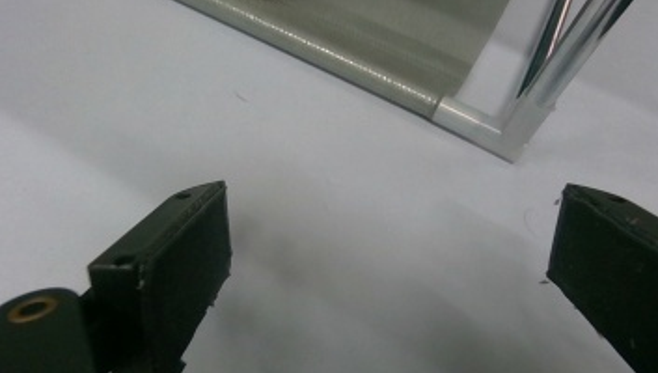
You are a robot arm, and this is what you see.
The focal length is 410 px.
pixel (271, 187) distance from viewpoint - 13 cm
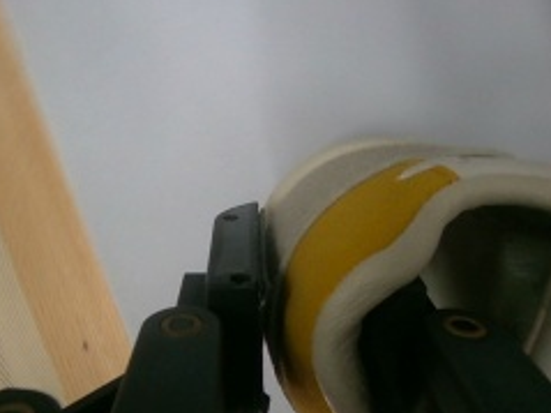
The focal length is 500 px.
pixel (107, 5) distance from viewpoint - 14 cm
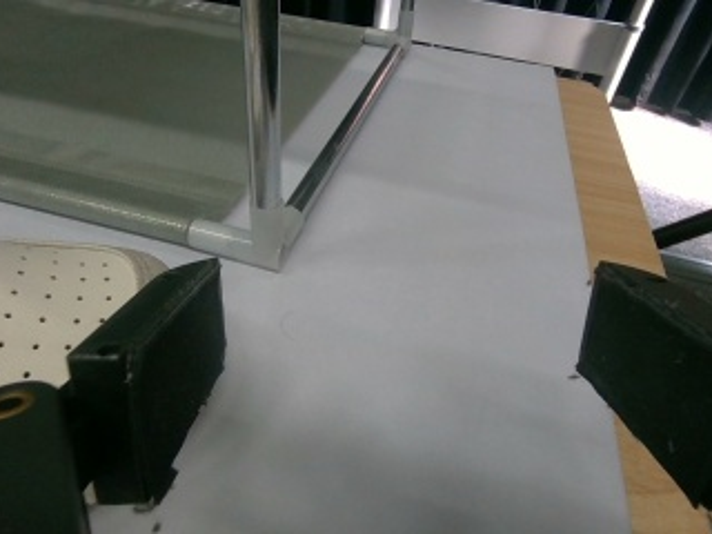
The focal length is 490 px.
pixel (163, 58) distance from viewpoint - 32 cm
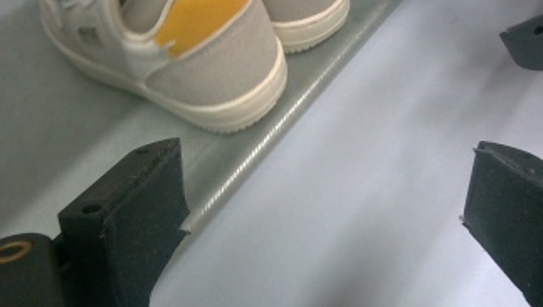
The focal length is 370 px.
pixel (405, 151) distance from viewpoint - 17 cm
